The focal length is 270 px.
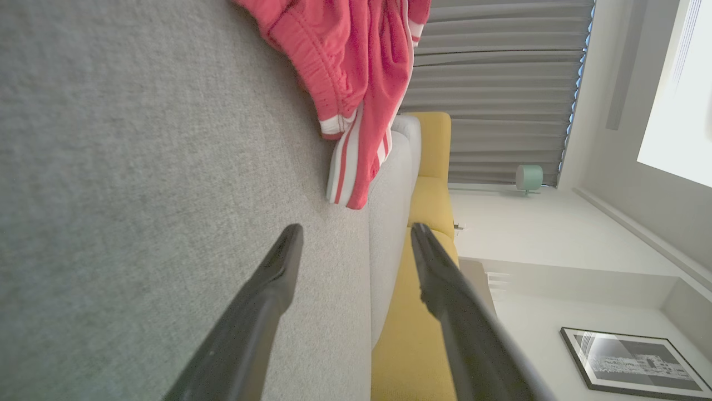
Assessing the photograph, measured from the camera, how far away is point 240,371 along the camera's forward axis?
2.23 inches

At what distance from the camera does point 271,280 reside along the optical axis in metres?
0.078

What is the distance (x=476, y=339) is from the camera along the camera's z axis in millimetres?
63

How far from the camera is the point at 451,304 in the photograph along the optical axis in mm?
74

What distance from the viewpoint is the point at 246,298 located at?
0.072m

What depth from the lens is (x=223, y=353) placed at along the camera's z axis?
0.058 metres

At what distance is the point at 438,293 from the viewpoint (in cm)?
8.0

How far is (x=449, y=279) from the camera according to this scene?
79 mm
